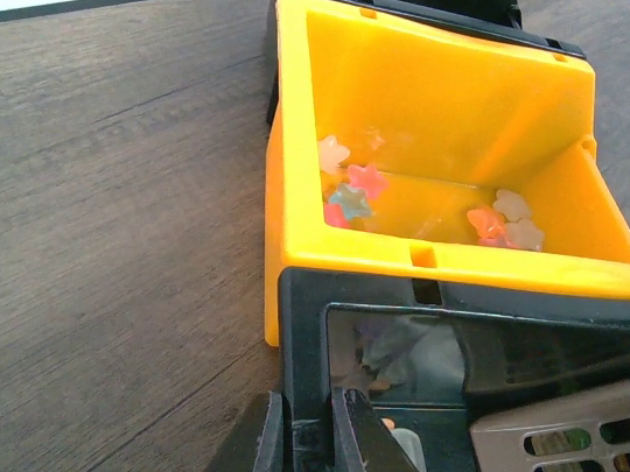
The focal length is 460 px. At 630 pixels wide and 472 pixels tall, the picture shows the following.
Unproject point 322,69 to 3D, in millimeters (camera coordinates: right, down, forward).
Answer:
(3, -68, 190)

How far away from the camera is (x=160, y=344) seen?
16.4 cm

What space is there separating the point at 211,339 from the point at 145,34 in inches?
7.51

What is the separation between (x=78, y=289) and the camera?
16.8 cm

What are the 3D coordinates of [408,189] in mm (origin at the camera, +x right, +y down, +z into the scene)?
(49, -24, 240)

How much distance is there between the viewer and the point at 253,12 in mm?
306

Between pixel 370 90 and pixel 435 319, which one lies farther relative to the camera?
pixel 370 90

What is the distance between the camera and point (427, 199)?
0.24 meters

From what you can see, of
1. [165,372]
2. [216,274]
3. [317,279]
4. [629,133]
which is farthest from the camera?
[629,133]

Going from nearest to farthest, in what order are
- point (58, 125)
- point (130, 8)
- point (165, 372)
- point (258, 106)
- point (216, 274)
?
point (165, 372) < point (216, 274) < point (58, 125) < point (258, 106) < point (130, 8)

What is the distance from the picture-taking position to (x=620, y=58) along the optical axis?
0.42 metres

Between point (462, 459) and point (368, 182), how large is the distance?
0.425 feet

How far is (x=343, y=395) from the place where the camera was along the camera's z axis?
0.284 ft

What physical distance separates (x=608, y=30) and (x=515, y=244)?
0.35 metres

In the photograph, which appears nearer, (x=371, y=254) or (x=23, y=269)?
(x=371, y=254)

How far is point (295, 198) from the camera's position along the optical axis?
0.11 meters

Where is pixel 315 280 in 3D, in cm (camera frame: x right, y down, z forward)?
(0.0, 1.0, 10.1)

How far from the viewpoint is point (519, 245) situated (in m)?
0.23

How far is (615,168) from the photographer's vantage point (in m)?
0.31

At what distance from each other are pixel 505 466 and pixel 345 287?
0.11 metres

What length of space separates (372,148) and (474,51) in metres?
0.06

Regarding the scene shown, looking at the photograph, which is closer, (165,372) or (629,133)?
(165,372)

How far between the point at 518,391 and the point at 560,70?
0.13 m
